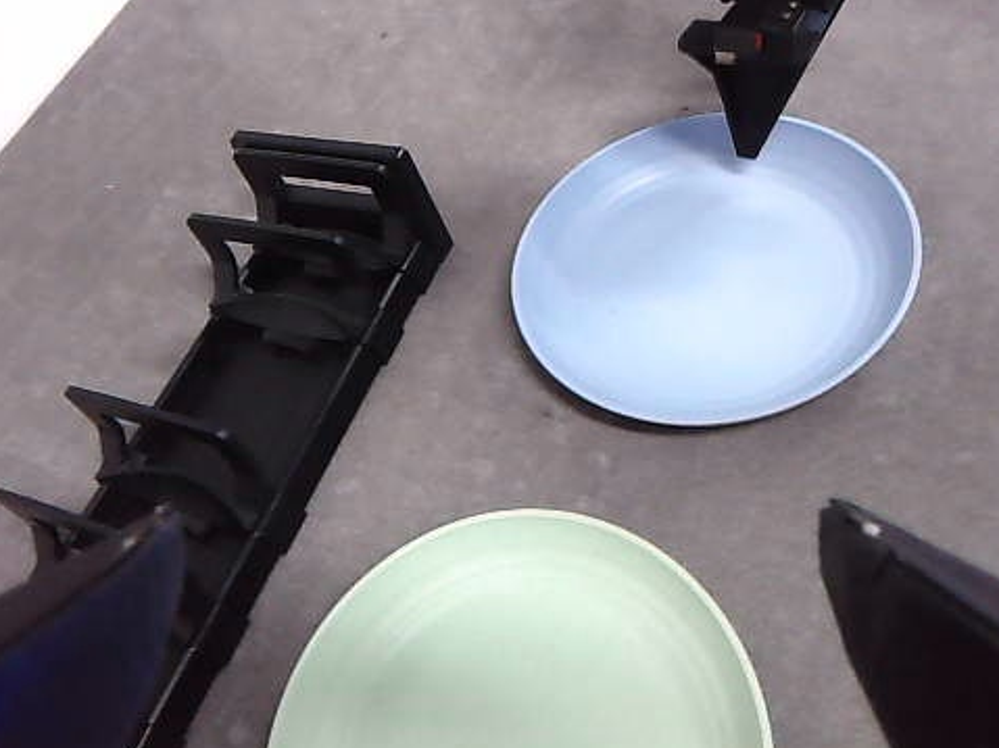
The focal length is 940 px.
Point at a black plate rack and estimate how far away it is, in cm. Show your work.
Pixel: (347, 240)
Edge pixels: (68, 400), (298, 522)
Apparent size = sqrt((298 - 68)^2 + (522 - 400)^2) = 260 px
Real size: about 12.9 cm
Depth = focal length * real size / apparent size = 940 * 12.9 / 260 = 46.6 cm
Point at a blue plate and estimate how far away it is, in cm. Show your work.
Pixel: (699, 286)
Edge pixels: (515, 260), (917, 282)
Apparent size = sqrt((917 - 515)^2 + (282 - 260)^2) = 403 px
Real size: about 19.9 cm
Depth = focal length * real size / apparent size = 940 * 19.9 / 403 = 46.4 cm
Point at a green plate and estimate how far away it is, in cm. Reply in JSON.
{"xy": [526, 682], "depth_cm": 10.3}
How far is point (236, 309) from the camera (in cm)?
54.5
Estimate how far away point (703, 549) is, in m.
0.412
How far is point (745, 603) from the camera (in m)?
0.394
